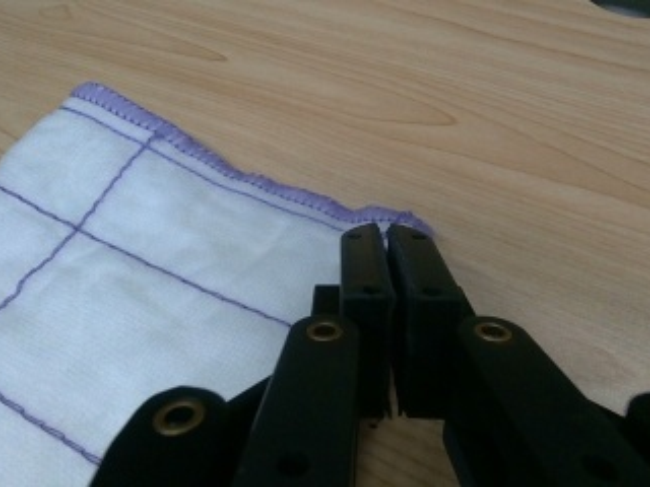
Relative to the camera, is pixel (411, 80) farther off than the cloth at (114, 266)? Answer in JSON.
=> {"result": true}
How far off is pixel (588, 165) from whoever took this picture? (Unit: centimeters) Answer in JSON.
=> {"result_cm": 13.6}
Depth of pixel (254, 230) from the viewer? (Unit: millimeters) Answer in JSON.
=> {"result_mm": 132}
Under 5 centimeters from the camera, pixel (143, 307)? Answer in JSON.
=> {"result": false}
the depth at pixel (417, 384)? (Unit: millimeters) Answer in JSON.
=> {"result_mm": 76}
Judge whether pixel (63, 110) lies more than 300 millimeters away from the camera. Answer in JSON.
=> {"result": false}
